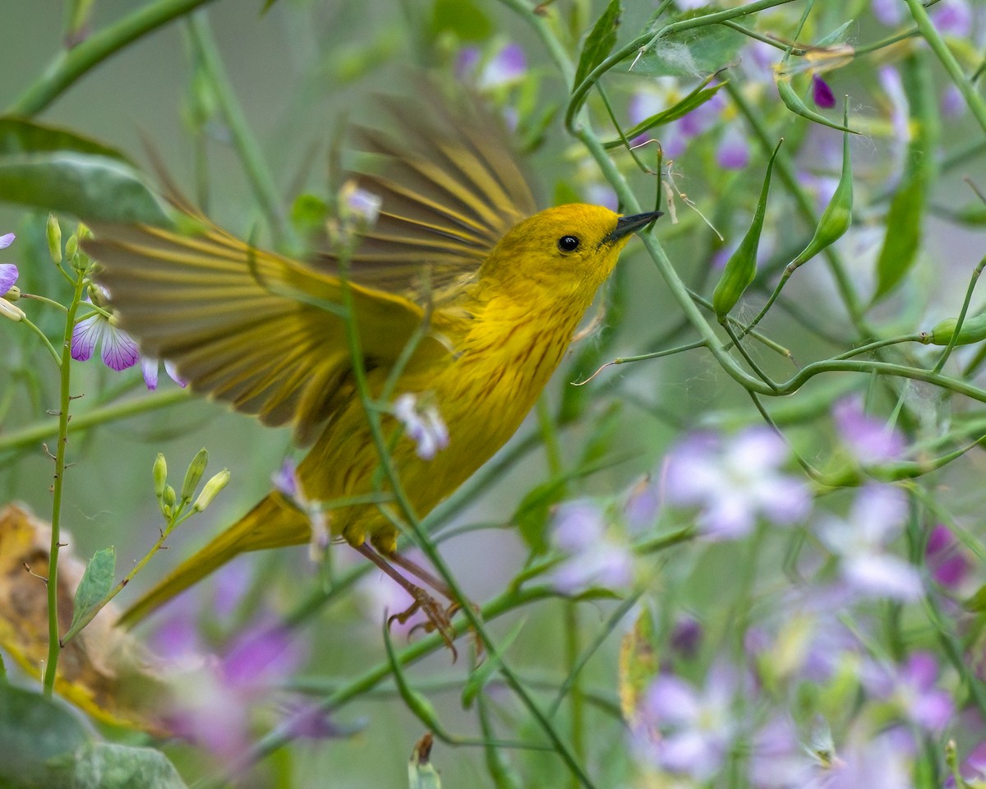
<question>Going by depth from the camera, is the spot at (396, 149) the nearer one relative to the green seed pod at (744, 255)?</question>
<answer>no</answer>
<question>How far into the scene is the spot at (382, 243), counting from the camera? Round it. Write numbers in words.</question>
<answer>thirty-nine centimetres</answer>
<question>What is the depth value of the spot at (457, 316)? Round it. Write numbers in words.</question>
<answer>thirty-nine centimetres</answer>
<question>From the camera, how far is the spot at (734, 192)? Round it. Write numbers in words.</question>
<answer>forty centimetres</answer>
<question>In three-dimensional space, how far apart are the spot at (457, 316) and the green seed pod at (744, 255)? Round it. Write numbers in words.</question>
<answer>twelve centimetres</answer>
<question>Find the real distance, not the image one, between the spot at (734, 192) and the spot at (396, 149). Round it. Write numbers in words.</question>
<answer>eight centimetres</answer>
